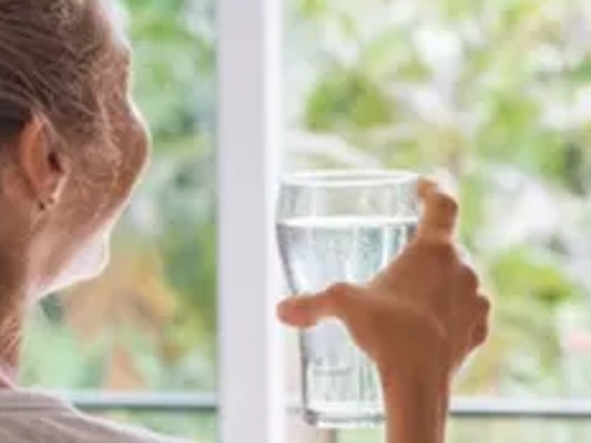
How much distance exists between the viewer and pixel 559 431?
3620 millimetres

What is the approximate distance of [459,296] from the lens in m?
1.45

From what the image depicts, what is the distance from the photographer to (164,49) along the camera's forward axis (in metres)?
3.68

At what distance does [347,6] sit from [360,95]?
13 cm

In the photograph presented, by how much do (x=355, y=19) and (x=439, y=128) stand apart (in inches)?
7.7

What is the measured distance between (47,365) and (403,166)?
0.60m

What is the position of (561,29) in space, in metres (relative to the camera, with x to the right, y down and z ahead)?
(0.37, -0.27, 3.59)

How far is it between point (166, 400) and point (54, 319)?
0.20 m

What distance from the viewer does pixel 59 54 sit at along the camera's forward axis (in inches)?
53.9

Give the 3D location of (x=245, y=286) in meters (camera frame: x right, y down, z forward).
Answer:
(-0.07, 0.09, 3.54)

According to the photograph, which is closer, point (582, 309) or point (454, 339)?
point (454, 339)

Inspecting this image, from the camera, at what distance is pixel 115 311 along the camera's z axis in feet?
12.2

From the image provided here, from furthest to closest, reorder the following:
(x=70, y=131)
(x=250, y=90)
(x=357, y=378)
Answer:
(x=250, y=90)
(x=357, y=378)
(x=70, y=131)

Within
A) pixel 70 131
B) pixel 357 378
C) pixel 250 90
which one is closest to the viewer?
pixel 70 131

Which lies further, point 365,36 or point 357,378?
point 365,36

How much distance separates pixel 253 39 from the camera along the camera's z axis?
11.5 ft

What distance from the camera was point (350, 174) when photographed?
1.86 meters

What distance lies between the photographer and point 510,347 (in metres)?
3.63

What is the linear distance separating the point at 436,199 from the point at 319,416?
353 mm

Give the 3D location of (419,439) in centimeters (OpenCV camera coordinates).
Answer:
(7, 12, 142)

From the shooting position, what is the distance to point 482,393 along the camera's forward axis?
12.0 ft

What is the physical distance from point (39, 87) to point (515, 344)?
233 centimetres
